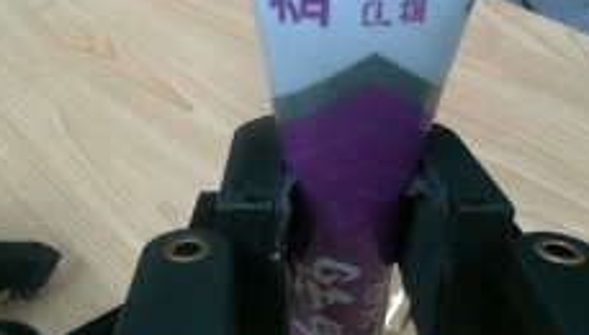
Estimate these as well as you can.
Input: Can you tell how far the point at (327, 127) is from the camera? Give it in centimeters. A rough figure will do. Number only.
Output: 8
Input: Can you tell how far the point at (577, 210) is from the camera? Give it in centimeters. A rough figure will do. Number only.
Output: 27
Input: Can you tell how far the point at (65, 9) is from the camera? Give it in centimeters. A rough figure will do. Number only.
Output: 38
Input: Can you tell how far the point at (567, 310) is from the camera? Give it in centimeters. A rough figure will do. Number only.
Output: 6
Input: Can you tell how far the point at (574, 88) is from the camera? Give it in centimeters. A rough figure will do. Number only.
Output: 32
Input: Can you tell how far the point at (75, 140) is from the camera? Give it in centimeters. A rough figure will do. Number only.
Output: 31
